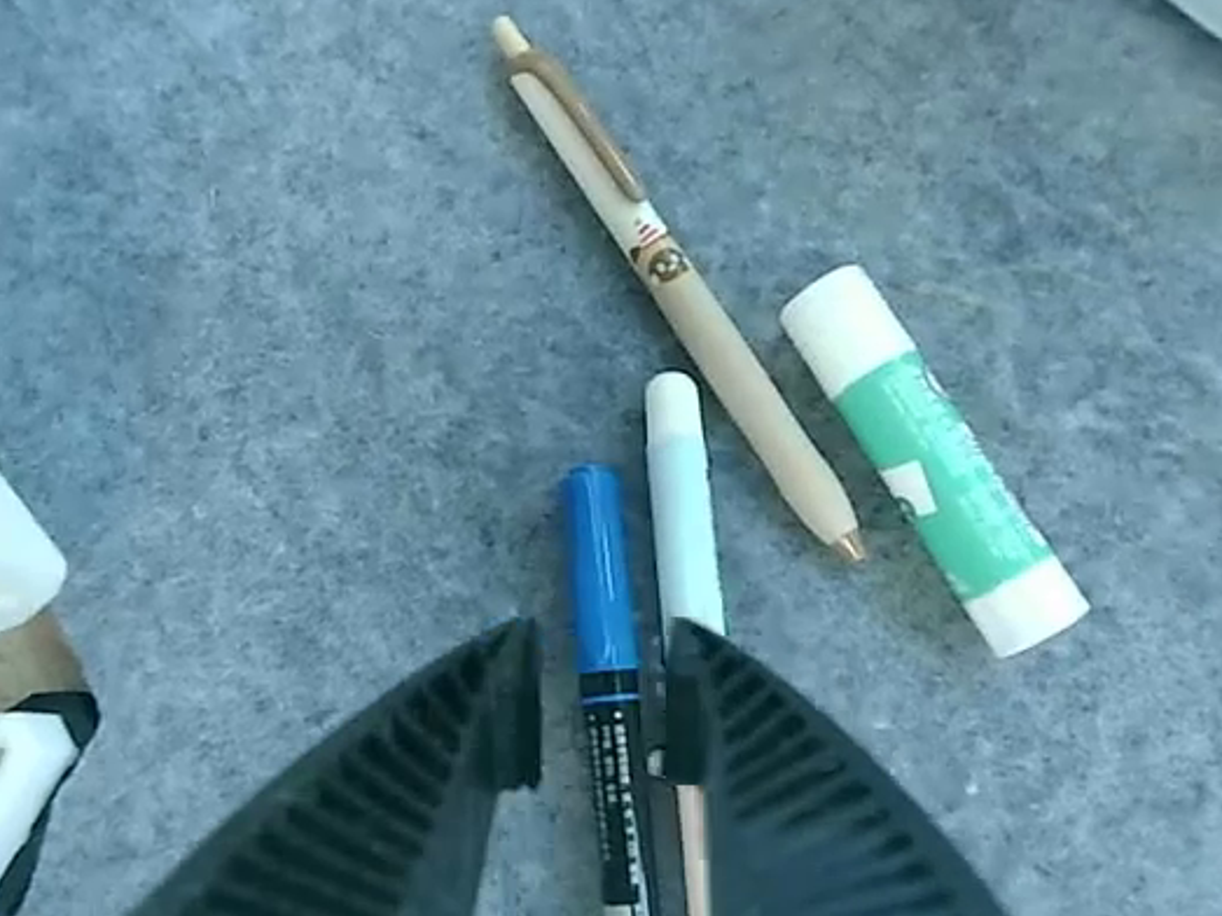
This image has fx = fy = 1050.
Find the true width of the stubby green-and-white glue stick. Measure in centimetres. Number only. 1.9
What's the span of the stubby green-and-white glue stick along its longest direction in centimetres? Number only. 8.0
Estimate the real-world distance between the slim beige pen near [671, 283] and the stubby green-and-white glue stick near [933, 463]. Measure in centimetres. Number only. 6.4
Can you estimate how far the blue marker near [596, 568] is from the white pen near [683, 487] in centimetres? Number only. 2.3
